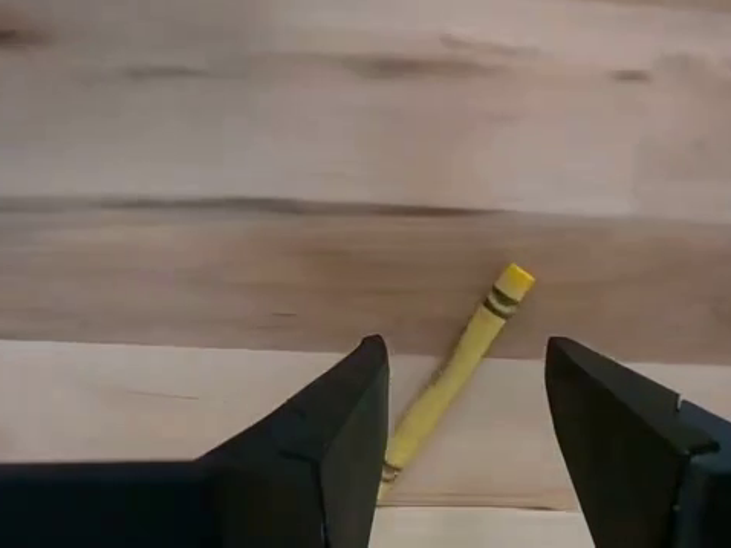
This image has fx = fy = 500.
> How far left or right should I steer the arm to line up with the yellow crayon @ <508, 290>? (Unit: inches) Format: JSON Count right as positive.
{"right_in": 0.5}
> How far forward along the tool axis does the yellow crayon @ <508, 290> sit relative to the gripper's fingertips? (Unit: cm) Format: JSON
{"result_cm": 3.4}
